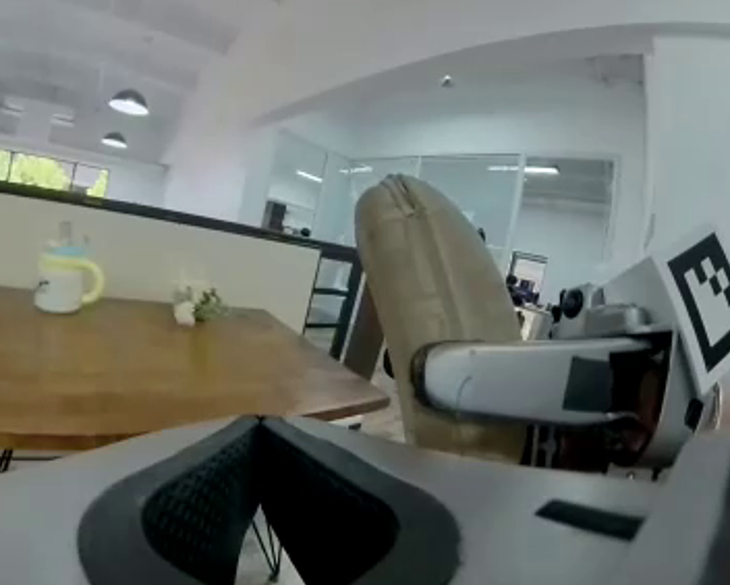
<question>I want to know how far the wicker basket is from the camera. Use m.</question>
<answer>No wicker basket in view, so I can't say.</answer>
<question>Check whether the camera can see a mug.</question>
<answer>Yep</answer>
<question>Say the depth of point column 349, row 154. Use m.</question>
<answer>4.37 metres</answer>
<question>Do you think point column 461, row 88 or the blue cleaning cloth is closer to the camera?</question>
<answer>I can't find the blue cleaning cloth in this picture.</answer>
